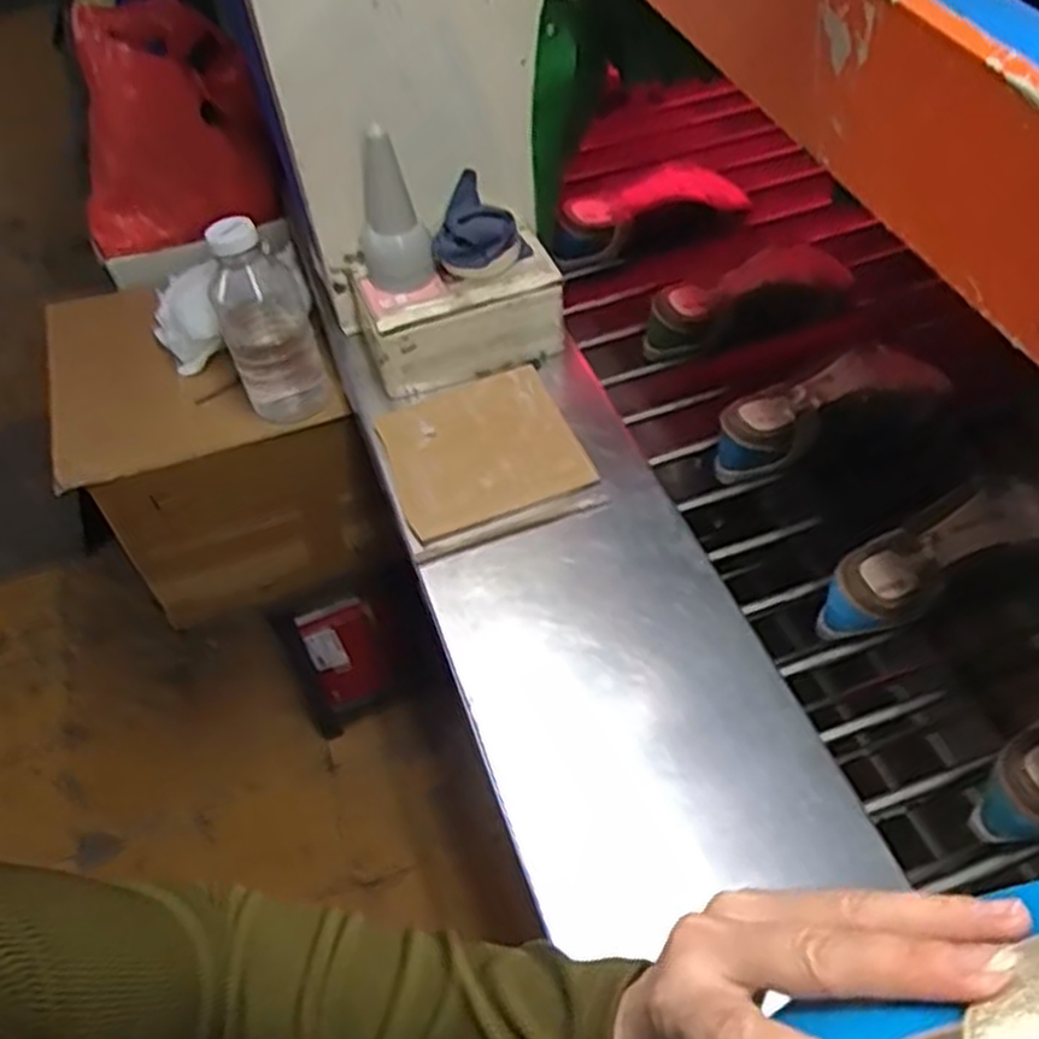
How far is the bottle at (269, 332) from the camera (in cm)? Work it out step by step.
Opposite edges: (229, 217), (298, 423)
True size ≈ 24.0 cm
Size in the image = sqrt((298 - 229)^2 + (423 - 217)^2) = 217 px
Focal length ≈ 940 px
Depth = focal length * true size / size in the image = 940 * 24.0 / 217 = 104.0 cm
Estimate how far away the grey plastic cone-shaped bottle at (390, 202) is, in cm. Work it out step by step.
Opposite edges: (367, 127), (420, 288)
True size ≈ 16.3 cm
Size in the image = sqrt((420 - 367)^2 + (288 - 127)^2) = 169 px
Depth = focal length * true size / size in the image = 940 * 16.3 / 169 = 90.7 cm
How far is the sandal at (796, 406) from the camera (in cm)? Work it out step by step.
Opposite edges: (714, 471), (941, 371)
True size ≈ 24.6 cm
Size in the image = sqrt((941 - 714)^2 + (471 - 371)^2) = 248 px
Depth = focal length * true size / size in the image = 940 * 24.6 / 248 = 93.2 cm
